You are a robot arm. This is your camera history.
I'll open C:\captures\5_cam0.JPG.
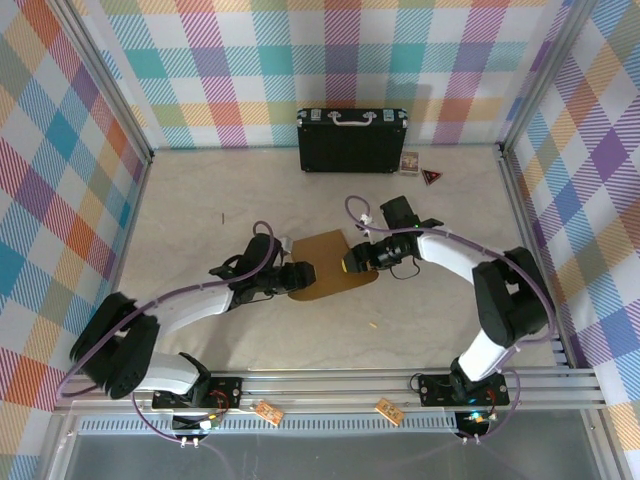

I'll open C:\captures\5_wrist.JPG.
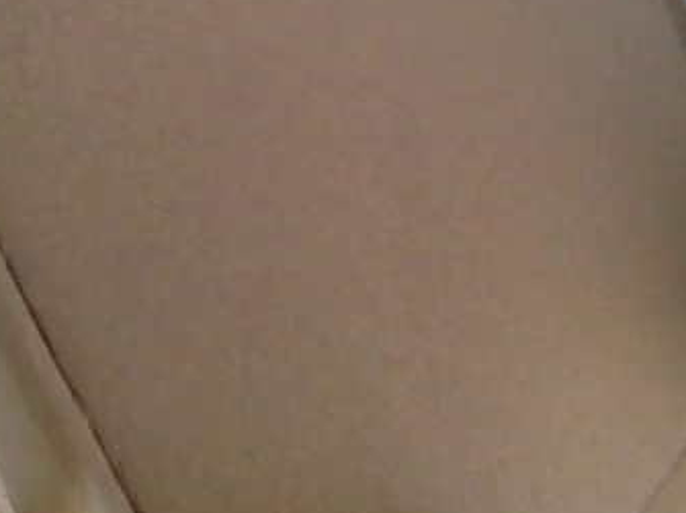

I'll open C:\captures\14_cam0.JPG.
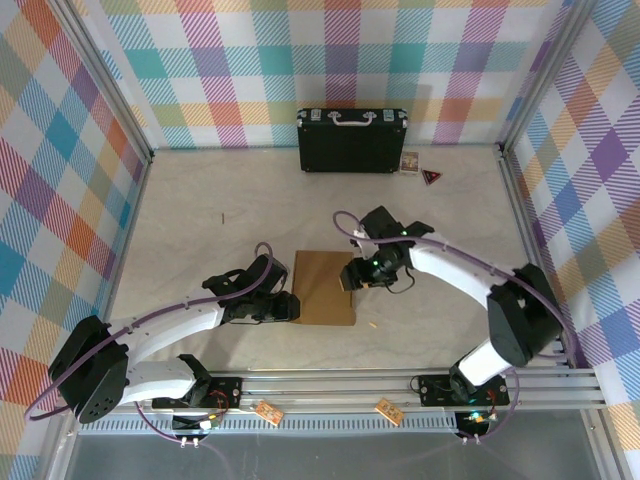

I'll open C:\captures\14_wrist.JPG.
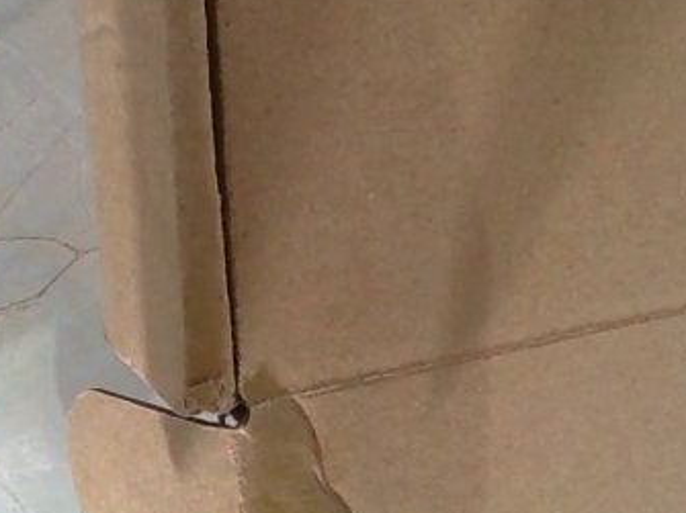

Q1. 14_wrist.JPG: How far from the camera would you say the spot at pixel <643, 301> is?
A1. It's 0.115 m away.

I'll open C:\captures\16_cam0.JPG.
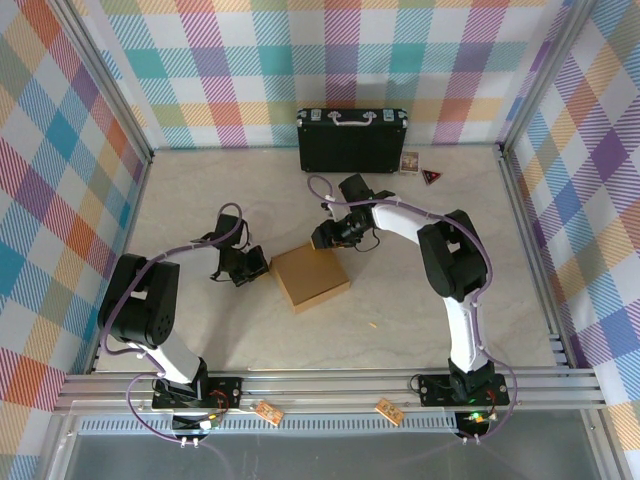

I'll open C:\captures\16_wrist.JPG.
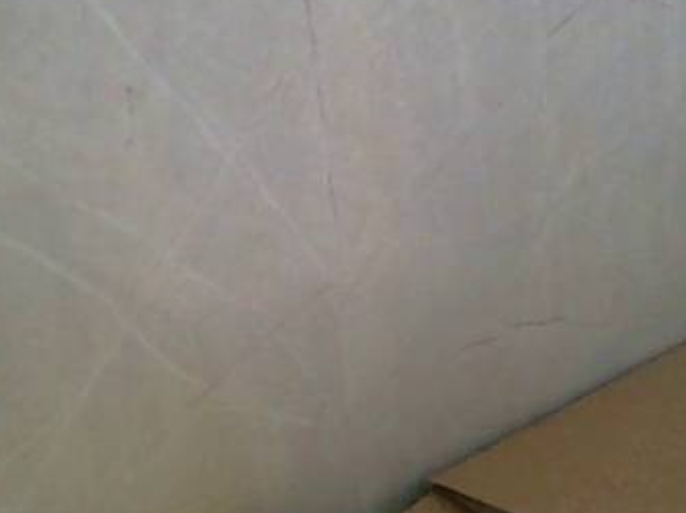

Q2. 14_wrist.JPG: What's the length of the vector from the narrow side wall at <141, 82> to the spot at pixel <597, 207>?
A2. I get 0.060 m.

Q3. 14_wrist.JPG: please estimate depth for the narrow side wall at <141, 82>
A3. 0.082 m from the camera.

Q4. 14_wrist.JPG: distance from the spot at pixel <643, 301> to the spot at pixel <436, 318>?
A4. About 0.035 m apart.

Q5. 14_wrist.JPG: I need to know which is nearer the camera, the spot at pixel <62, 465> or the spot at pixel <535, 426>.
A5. That would be the spot at pixel <535, 426>.

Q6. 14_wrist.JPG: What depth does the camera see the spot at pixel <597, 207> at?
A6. It's about 0.108 m away.

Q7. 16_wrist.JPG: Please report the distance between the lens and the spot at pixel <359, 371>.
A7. 0.091 m, roughly.

